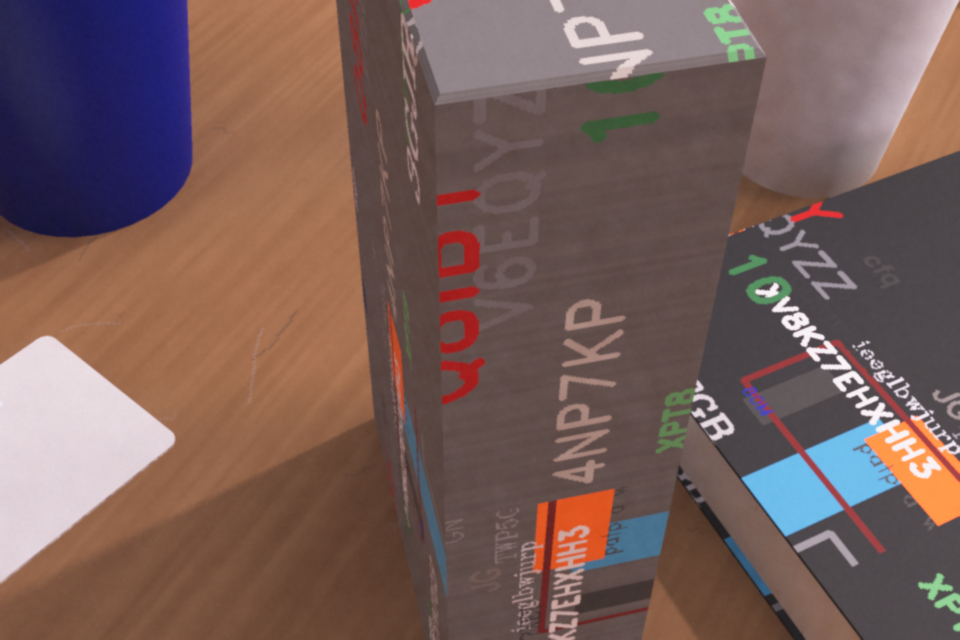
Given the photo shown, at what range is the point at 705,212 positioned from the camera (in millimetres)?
159

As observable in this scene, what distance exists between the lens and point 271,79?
0.413 metres

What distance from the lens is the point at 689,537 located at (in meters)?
0.298

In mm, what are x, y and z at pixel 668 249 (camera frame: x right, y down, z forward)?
(24, -9, 163)

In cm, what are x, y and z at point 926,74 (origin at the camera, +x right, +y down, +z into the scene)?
(14.8, -8.1, 41.7)

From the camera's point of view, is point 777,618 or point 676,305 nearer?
point 676,305

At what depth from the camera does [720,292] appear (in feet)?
1.032

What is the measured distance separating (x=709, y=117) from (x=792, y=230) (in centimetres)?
19.0

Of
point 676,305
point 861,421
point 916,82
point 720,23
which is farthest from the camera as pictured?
point 916,82

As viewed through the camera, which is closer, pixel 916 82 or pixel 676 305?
pixel 676 305

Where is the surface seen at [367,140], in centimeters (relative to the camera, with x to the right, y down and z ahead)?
(-1.9, -3.1, 21.5)

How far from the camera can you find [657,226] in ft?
0.521

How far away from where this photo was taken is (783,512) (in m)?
0.271

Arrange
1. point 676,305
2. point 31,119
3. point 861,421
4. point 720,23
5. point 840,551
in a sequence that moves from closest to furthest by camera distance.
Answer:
point 720,23 < point 676,305 < point 840,551 < point 861,421 < point 31,119

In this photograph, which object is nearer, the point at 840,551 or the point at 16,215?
the point at 840,551

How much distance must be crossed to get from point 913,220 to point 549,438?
183mm

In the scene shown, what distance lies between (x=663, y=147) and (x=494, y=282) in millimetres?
27

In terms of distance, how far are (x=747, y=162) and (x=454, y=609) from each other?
0.205 metres

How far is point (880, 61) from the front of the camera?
0.332 metres

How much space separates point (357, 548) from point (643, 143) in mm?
172

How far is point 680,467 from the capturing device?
0.310 m

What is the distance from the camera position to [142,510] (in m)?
0.302

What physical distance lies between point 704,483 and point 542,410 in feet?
0.424
